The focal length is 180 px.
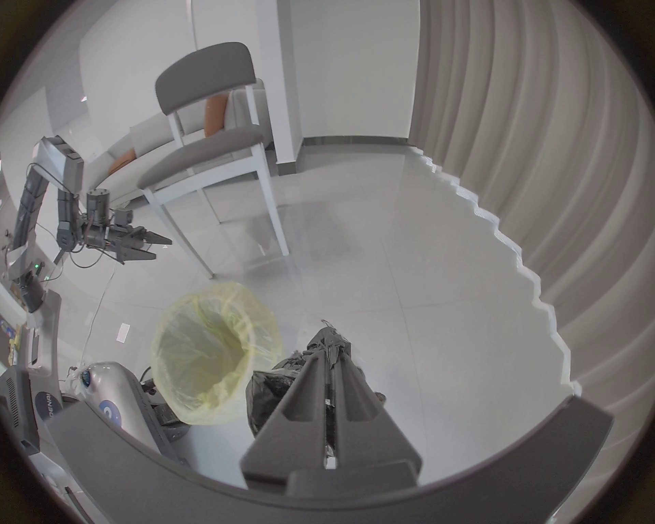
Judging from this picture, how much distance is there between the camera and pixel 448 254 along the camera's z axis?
2.174 ft

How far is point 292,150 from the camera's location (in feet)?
3.510

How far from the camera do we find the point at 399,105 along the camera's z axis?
132.0cm

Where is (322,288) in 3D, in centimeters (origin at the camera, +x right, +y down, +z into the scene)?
(-1.7, 8.8, 59.7)

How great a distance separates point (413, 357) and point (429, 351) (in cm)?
5.3

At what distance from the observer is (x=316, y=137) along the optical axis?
159.7 centimetres

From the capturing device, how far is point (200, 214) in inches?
37.80

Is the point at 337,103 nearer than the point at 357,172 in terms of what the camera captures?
No

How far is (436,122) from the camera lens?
3.537 ft

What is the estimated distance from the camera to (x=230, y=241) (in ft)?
2.532

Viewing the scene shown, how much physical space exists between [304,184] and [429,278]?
90.5 cm

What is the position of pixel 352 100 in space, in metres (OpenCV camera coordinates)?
(0.241, -1.545, 1.305)

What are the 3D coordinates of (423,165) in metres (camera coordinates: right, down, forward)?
(0.834, -0.846, 1.308)

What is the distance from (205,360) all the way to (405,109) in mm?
2290

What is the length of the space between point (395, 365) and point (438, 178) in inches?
52.95

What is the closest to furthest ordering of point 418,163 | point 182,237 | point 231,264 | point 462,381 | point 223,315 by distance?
point 223,315, point 462,381, point 182,237, point 231,264, point 418,163

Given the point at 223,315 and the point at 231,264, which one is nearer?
the point at 223,315

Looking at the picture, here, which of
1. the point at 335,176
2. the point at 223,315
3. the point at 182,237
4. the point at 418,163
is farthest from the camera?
the point at 418,163

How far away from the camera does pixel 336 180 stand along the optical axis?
109.9 cm

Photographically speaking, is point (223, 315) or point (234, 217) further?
point (234, 217)

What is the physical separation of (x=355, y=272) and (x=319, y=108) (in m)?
1.695

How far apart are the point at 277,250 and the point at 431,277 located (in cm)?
61.8

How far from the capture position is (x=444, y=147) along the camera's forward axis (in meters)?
1.086
